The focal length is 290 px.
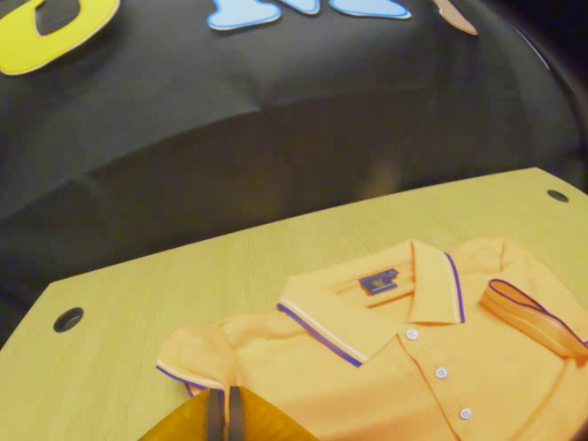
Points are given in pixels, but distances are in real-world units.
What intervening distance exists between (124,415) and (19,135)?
0.53 metres

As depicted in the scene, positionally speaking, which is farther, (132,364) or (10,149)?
(10,149)

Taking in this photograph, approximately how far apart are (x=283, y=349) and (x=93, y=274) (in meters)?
0.38

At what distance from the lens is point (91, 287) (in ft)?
1.13

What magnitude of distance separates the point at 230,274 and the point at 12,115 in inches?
20.12

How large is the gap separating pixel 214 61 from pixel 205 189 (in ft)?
0.76

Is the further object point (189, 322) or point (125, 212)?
point (125, 212)

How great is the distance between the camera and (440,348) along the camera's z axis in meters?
0.17

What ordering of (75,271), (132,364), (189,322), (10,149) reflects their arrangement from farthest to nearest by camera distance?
(75,271)
(10,149)
(189,322)
(132,364)

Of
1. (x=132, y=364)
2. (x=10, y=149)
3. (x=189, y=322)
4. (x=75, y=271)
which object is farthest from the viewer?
(x=75, y=271)

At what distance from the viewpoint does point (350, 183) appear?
0.47 meters

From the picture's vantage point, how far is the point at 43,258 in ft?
1.35

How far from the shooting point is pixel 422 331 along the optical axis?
0.19 m

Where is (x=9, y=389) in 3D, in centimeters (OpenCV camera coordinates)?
(-31.9, 21.4, 13.9)

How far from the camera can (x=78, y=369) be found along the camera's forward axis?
0.19 m

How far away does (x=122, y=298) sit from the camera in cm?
30.3

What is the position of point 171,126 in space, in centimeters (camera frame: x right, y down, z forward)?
(-17.0, -16.7, 37.4)

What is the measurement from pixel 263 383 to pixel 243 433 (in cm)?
9.8

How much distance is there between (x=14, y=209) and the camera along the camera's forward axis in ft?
1.17

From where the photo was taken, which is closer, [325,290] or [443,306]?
[443,306]

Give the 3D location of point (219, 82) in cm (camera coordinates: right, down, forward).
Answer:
(-9.1, -23.3, 36.1)

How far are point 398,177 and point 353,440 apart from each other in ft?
1.47

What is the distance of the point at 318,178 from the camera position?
45.3cm
